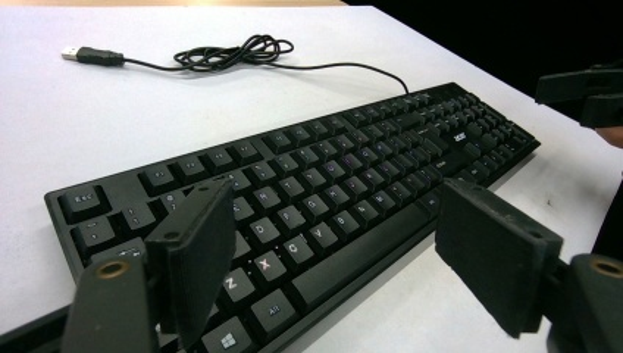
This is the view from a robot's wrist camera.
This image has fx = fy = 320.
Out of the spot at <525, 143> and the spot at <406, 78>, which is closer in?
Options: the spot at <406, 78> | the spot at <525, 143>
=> the spot at <525, 143>
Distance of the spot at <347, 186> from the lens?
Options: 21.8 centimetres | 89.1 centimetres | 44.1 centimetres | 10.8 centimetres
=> 21.8 centimetres
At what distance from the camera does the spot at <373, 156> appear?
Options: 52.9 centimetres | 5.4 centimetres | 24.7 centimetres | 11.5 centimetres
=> 24.7 centimetres
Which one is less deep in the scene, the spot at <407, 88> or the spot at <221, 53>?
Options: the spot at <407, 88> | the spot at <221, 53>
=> the spot at <221, 53>
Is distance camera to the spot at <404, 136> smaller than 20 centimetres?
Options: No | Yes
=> No
